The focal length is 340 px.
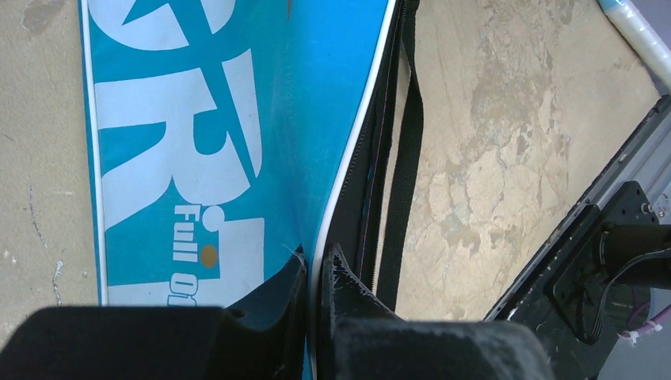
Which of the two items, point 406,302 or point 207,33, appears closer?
point 207,33

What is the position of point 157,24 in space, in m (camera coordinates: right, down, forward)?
(-0.114, -0.106, 0.218)

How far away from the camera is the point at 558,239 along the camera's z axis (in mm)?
354

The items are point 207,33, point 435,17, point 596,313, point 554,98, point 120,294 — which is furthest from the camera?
point 554,98

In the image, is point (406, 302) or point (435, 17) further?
point (435, 17)

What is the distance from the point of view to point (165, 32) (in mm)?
220

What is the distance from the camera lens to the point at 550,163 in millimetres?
361

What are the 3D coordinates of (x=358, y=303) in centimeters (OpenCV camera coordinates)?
(0.6, 2.8, 8.3)

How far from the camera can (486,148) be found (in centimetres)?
32.8

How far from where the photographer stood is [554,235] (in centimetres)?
35.2

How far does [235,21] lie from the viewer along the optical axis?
232 mm

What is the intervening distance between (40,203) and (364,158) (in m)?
0.20

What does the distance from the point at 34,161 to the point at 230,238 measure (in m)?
0.12

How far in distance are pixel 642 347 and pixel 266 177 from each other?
0.46 meters

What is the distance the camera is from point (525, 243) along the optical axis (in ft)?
1.10

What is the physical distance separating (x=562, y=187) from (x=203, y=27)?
37.8cm

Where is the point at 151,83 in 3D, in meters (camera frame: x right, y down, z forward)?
(-0.116, -0.067, 0.216)

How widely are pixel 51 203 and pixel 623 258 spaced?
471mm

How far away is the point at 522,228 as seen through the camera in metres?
0.34

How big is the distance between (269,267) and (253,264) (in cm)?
1.0

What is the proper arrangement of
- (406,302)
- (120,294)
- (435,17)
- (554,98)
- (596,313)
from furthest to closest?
(554,98)
(596,313)
(435,17)
(406,302)
(120,294)

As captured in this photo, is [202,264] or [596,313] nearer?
[202,264]

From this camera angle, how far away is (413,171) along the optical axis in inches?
11.47
